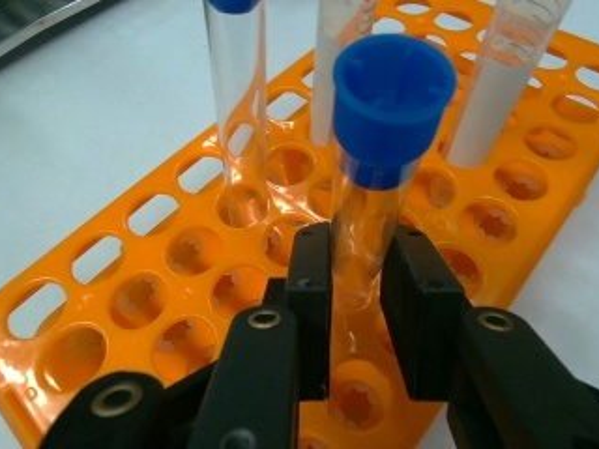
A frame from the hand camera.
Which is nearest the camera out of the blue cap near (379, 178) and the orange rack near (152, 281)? The blue cap.
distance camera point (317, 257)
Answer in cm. About 8.4 centimetres.
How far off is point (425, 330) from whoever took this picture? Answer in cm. About 7.1 centimetres.
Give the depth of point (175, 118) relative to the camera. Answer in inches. About 9.3 inches.
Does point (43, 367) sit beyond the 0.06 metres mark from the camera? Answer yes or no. Yes.
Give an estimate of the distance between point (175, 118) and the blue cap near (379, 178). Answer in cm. About 20.3 centimetres.
